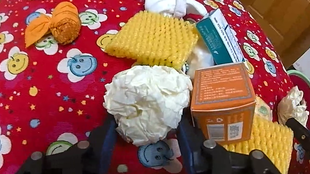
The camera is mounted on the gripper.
open gripper how much for the crumpled white paper ball @ (148,100)?
=> 5.8 cm
